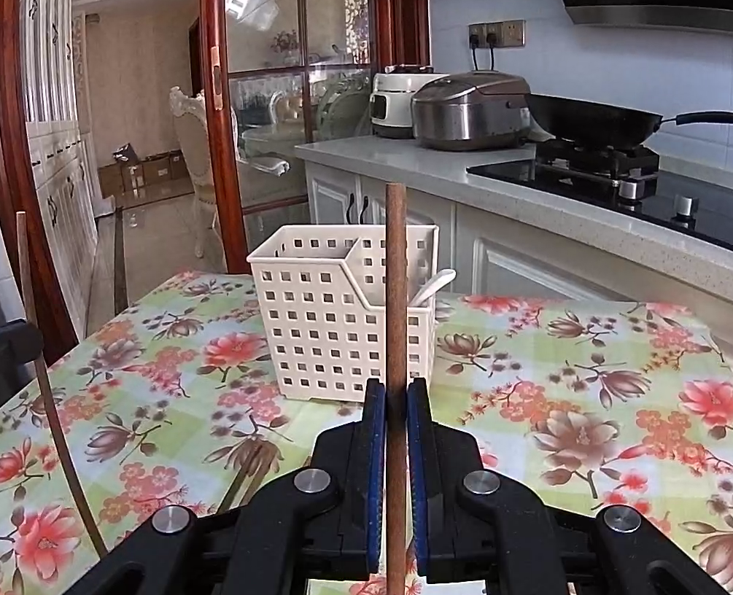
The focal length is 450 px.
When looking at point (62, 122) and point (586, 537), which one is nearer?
point (586, 537)

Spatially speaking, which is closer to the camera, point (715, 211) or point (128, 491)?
point (128, 491)

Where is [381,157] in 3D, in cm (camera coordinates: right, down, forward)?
(3.5, -35.6, 111.3)

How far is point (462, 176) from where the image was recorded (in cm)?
85.2

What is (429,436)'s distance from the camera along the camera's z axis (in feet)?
0.32

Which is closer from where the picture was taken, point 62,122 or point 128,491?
point 128,491

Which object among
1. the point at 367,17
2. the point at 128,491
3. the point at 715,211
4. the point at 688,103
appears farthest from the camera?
the point at 367,17

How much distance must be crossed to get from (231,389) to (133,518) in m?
0.18

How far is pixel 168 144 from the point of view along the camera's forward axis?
5363mm

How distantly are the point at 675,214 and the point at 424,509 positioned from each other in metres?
0.70

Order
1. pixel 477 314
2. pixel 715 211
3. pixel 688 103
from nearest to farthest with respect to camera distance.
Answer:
1. pixel 477 314
2. pixel 715 211
3. pixel 688 103

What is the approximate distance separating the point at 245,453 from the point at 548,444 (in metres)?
0.26

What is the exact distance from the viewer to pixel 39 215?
123.2cm

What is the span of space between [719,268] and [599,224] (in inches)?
7.41

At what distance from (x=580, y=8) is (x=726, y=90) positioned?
0.43m

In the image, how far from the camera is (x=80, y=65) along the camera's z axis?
12.823 ft

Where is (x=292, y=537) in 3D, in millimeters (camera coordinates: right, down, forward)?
(-13, 42, 70)

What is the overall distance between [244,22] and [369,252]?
4.528ft

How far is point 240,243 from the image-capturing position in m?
1.61

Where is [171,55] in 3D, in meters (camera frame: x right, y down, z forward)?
(-2.615, -3.123, 4.892)

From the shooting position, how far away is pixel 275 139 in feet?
5.16

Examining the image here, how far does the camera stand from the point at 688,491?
26.6 centimetres

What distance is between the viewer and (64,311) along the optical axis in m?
1.37
